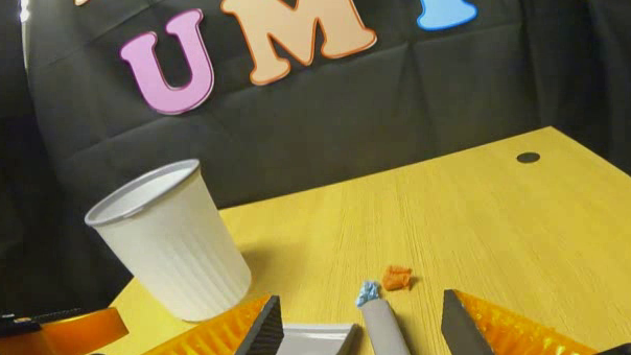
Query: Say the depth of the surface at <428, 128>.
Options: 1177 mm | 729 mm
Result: 729 mm
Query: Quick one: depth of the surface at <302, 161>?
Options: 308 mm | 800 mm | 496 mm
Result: 800 mm
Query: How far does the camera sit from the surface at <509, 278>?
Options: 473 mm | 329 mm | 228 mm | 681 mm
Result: 329 mm
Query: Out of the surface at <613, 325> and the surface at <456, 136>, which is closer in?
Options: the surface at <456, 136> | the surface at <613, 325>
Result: the surface at <613, 325>
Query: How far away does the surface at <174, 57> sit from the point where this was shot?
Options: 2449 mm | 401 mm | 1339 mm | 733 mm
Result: 733 mm
